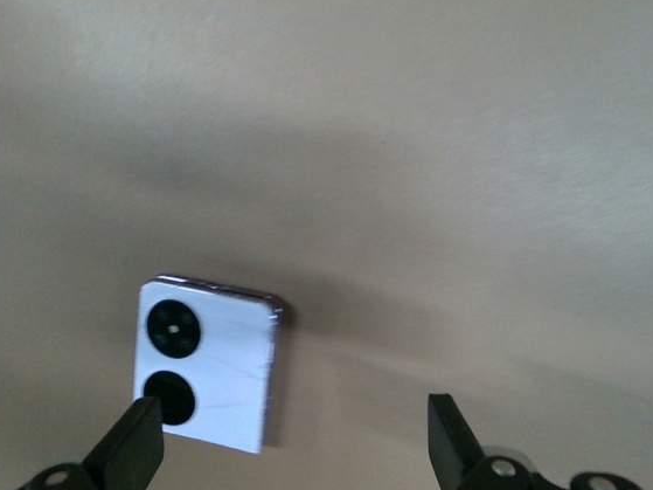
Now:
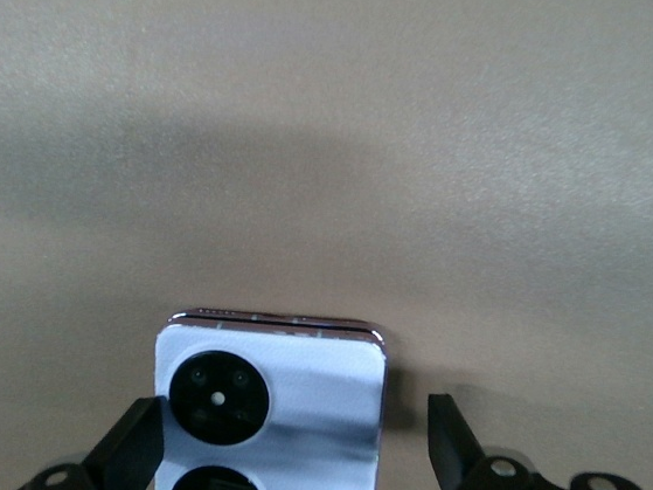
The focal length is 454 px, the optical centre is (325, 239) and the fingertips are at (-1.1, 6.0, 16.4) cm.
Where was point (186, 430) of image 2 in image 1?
[152, 346]
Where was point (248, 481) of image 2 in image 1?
[186, 382]
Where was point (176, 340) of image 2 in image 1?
[153, 291]
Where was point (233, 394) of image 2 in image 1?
[182, 327]
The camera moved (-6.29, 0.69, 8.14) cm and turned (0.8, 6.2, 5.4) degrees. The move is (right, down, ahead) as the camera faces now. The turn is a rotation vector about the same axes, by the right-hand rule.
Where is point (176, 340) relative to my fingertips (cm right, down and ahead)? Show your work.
In image 1: (153, 291)
Lens distortion: small
Without the rotation = (153, 291) rotated by (-0.8, -6.2, -5.4) degrees = (100, 319)
Parallax in x = 100 − 176 = -76 px
Pixels from centre = 100 − 325 = -225 px
Depth = (focal length × move right − pixels from centre × move ahead) / parallax = (454 × (-6.29) − (-225) × 8.14) / (-76) = (-2855.66 − (-1831.5)) / (-76) = -1024.16 / (-76) = 13.5 cm
Right of the camera = (x − centre x) × depth / focal length = (176 − 325) × 13.5 / 454 = -4.4 cm
Down from the camera = (y − centre y) × depth / focal length = (340 − 239) × 13.5 / 454 = 3.0 cm
From the fingertips = (right, down, depth) − fingertips = (-4.4, 3.0, 13.5) − (-1.1, 6.0, 16.4) = (-3.3, -3.0, -2.9) cm
Would the fingertips close on that exact spot? no
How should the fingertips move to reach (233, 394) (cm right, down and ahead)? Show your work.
In image 1: (182, 327)
Lens distortion: small
Without the rotation = (182, 327) rotated by (-0.8, -6.2, -5.4) degrees = (135, 353)
Parallax in x = 135 − 233 = -98 px
Pixels from centre = 135 − 325 = -190 px
Depth = (focal length × move right − pixels from centre × move ahead) / parallax = (454 × (-6.29) − (-190) × 8.14) / (-98) = (-2855.66 − (-1546.6)) / (-98) = -1309.06 / (-98) = 13.4 cm
Right of the camera = (x − centre x) × depth / focal length = (233 − 325) × 13.4 / 454 = -2.7 cm
Down from the camera = (y − centre y) × depth / focal length = (394 − 239) × 13.4 / 454 = 4.6 cm
From the fingertips = (right, down, depth) − fingertips = (-2.7, 4.6, 13.4) − (-1.1, 6.0, 16.4) = (-1.6, -1.4, -3.0) cm
Would the fingertips close on that exact spot? maybe
